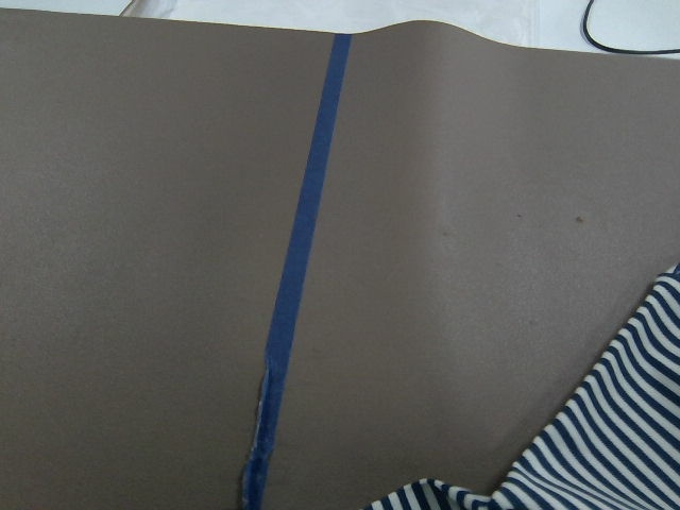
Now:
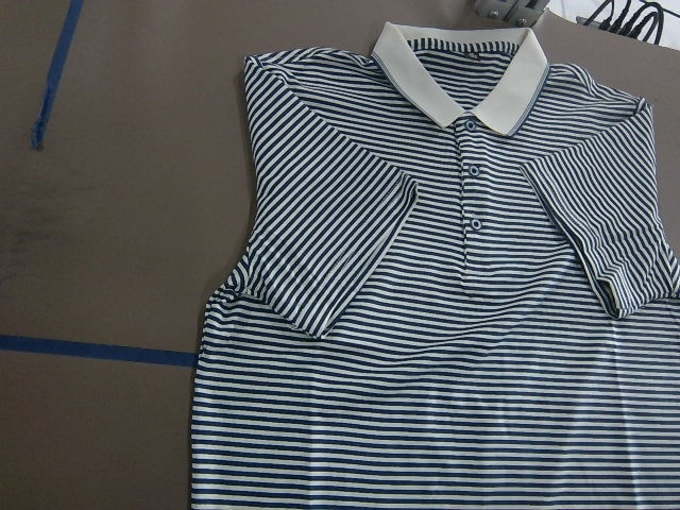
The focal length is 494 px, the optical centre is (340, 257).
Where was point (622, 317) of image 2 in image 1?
out of view
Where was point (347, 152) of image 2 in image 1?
out of view
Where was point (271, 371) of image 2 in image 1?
out of view
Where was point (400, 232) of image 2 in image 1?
out of view
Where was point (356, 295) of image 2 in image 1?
out of view
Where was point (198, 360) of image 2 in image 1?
out of view
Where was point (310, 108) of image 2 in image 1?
out of view
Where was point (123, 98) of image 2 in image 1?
[419, 382]
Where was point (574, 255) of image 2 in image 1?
out of view
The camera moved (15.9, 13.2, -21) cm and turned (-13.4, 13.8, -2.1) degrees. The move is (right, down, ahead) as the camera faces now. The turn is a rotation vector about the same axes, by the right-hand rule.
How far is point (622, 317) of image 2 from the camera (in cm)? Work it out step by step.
In image 1: out of view, so can't triangulate
Depth by eye ≈ 44.0 cm
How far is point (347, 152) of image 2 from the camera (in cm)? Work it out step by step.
In image 1: out of view, so can't triangulate
Depth by eye ≈ 43.2 cm
